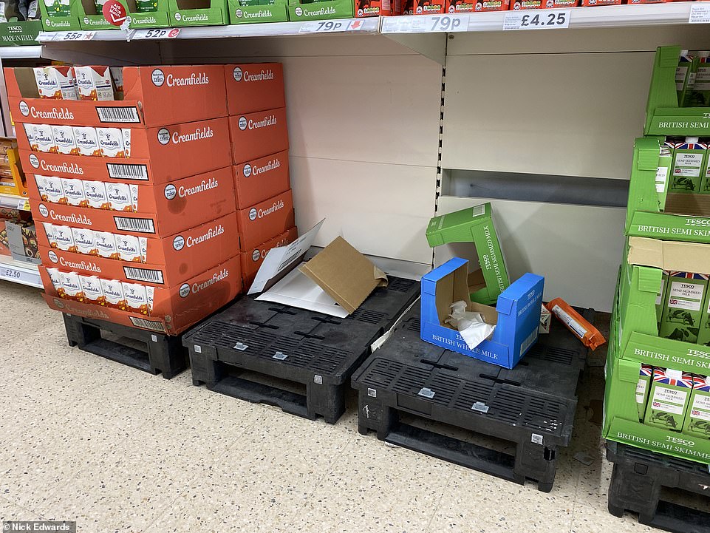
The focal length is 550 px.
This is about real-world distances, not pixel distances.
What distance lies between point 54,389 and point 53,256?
1.74 ft

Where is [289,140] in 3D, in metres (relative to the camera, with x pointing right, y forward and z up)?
(-0.30, 2.54, 0.58)

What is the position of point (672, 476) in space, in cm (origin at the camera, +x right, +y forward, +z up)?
(76, 132, -50)

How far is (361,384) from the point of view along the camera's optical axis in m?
1.67

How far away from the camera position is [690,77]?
4.90 ft

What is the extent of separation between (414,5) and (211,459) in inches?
57.8

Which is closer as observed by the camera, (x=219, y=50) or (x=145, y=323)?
(x=145, y=323)

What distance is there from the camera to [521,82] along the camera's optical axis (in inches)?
80.4

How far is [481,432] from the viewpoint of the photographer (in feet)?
5.05

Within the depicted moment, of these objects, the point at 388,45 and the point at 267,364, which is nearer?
the point at 267,364

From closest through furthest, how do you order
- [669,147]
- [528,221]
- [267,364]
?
[669,147] → [267,364] → [528,221]

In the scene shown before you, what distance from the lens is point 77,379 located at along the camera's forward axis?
2.07 m

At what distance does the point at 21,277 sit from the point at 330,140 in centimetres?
168

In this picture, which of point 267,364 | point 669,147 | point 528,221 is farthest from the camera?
point 528,221

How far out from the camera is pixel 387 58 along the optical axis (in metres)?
2.22

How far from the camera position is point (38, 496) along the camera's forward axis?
152 cm

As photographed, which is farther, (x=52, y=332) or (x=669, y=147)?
(x=52, y=332)

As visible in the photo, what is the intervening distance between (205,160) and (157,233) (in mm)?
341

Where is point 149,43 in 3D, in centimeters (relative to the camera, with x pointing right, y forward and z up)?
(-100, 268, 108)

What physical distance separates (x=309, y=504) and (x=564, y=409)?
2.44ft

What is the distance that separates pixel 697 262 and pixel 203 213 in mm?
1592

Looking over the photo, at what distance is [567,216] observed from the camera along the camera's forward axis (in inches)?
83.5

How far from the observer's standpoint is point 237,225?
7.41ft
